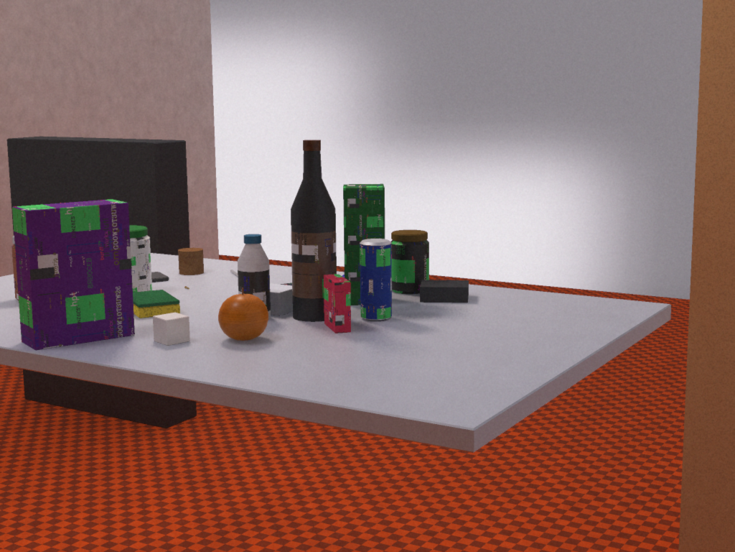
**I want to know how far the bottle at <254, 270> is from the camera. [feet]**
Roughly 5.9 ft from the viewpoint.

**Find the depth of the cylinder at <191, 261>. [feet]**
About 7.4 ft from the camera.

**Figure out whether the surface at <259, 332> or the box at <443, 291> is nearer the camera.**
That would be the surface at <259, 332>.

